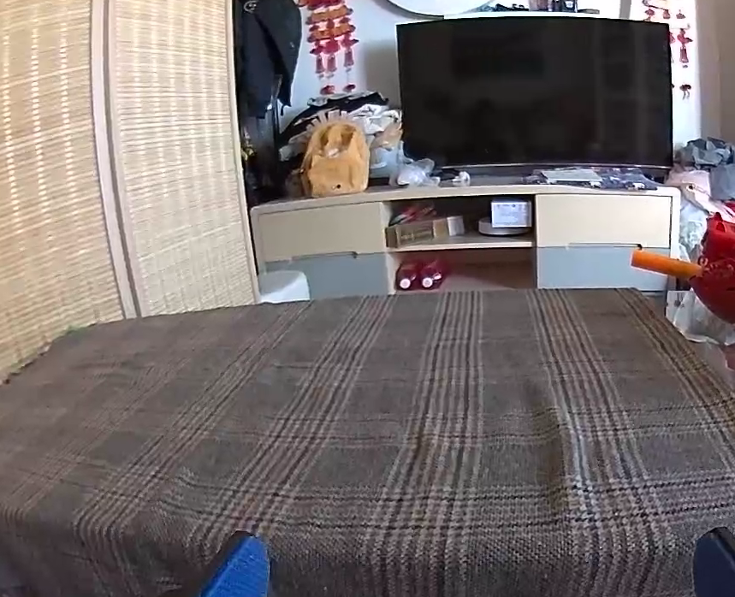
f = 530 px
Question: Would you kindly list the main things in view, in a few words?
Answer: Television, TV cabinet, backpack, covered table, folding screen

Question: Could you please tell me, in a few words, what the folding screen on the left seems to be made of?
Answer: Woven bamboo or reed

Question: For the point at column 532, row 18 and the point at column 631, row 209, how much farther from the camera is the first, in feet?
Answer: The point at column 532, row 18 sits 0.9 ft further back.

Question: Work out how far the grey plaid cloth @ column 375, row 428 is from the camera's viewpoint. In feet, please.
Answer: Approximately 1.4 ft.

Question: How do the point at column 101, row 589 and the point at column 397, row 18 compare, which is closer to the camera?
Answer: It looks like the point at column 101, row 589 is nearer.

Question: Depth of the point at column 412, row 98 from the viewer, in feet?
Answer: Depth: 6.6 ft.

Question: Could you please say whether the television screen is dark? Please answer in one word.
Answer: Yes

